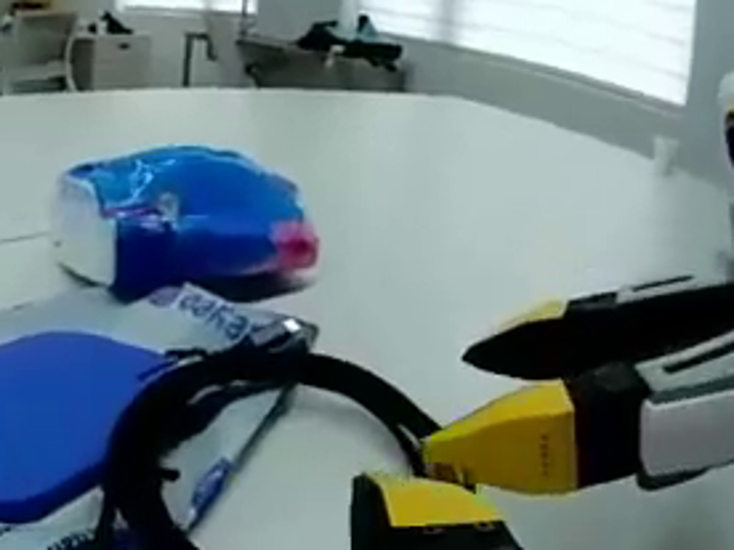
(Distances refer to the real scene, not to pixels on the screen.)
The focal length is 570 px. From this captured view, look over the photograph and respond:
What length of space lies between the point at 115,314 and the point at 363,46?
224.0 cm

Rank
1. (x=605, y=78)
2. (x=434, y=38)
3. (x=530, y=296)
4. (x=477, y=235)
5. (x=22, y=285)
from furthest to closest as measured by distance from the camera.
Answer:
(x=434, y=38)
(x=605, y=78)
(x=477, y=235)
(x=530, y=296)
(x=22, y=285)

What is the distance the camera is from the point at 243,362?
225 millimetres

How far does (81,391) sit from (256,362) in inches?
2.88

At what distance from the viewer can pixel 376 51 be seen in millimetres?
2260

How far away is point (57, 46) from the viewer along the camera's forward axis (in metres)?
2.564

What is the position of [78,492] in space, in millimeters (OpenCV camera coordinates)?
(-87, 74, 155)

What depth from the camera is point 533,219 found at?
0.613 metres

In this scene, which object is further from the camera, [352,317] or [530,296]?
[530,296]

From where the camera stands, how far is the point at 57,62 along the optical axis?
260.6cm

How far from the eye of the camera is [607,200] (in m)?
0.805

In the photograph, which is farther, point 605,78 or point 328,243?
point 605,78

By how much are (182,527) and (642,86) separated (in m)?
2.204

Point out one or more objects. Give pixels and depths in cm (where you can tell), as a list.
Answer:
- white table (575,213): 68.4 cm
- blue plastic pouch (184,219): 29.3 cm
- coiled black cable (261,484)
- blue disc (25,421): 16.6 cm

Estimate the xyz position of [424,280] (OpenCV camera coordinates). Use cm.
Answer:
(4.1, 0.4, 40.0)

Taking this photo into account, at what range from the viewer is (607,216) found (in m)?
0.706

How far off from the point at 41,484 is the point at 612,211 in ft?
2.514

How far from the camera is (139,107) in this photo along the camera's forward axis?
0.799m
